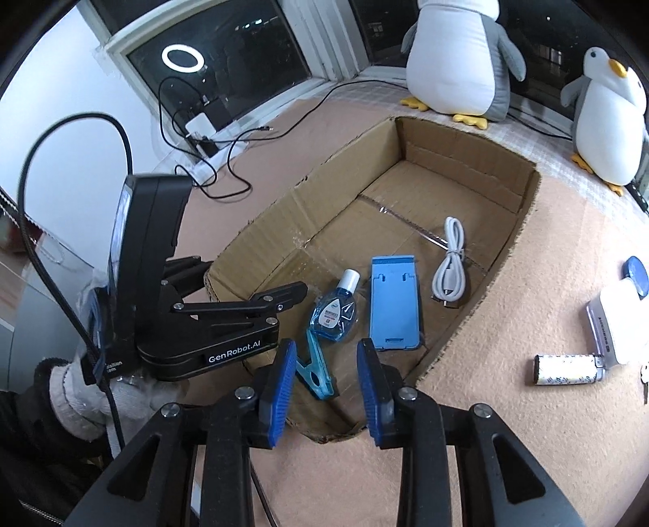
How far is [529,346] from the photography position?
0.14 m

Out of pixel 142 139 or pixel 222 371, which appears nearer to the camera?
pixel 222 371

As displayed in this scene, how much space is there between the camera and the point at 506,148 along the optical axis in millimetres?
153

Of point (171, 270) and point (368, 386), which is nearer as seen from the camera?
point (368, 386)

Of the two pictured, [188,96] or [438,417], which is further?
[188,96]

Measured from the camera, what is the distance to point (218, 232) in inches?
12.47

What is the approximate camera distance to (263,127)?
40.0 cm

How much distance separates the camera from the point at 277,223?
8.52 inches

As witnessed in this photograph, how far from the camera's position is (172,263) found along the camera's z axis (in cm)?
19.4

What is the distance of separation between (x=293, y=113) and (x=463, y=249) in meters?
0.46

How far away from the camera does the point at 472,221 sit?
20.0cm

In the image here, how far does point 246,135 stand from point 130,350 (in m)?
0.46

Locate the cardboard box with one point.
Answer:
[523, 211]

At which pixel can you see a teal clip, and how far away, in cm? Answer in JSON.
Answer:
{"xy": [316, 367], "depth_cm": 17.7}

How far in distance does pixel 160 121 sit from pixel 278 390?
45.9cm

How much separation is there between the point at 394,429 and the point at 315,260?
18.5 cm

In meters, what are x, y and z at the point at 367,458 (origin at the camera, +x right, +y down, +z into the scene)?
(0.030, 0.128, 0.146)

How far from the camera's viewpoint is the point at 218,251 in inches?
11.70

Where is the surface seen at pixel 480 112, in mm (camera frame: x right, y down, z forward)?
(235, -255, 260)
